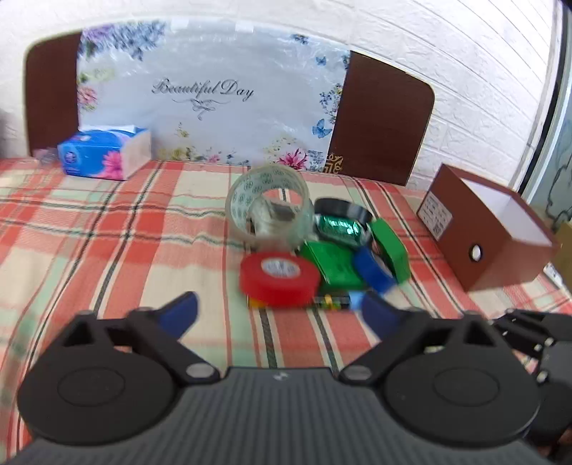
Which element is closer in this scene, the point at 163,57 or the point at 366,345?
the point at 366,345

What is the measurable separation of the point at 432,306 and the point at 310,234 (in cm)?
17.3

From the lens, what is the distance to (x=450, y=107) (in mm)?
471

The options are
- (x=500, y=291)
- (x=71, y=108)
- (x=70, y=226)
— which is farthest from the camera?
(x=71, y=108)

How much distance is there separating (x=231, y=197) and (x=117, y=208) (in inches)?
6.02

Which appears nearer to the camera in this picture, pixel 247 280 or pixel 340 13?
pixel 247 280

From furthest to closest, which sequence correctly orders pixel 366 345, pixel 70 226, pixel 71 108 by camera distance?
pixel 71 108 > pixel 70 226 > pixel 366 345

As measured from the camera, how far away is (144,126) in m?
0.40

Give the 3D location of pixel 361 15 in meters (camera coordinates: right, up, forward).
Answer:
(0.150, 0.390, 0.348)

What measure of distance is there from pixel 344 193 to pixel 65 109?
54.6 centimetres

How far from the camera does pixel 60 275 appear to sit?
0.645 feet

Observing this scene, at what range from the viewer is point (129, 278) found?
22.2 cm

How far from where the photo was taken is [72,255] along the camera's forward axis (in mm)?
221

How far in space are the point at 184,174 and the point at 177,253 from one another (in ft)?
0.57

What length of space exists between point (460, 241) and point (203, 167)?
420 millimetres

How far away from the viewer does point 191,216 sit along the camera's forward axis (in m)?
0.31

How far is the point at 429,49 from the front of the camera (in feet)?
1.27

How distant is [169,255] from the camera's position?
25.6 cm

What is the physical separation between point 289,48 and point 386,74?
18.9 cm

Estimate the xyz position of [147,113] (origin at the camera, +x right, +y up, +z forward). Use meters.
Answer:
(-0.224, 0.202, 0.386)

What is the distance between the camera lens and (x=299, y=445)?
38 mm

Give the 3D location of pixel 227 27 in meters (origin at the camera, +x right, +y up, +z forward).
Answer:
(-0.082, 0.325, 0.329)
